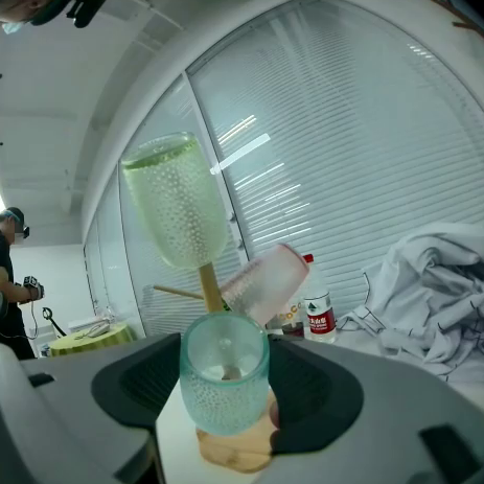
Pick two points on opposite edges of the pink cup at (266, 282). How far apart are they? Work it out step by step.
Physical span ~ 6.8 cm
Endpoints: (250, 262), (285, 305)
Span in pixels = sqrt((285 - 250)**2 + (305 - 262)**2) = 55 px
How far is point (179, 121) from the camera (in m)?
0.745
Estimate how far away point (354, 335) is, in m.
0.299
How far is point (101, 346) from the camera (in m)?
0.993
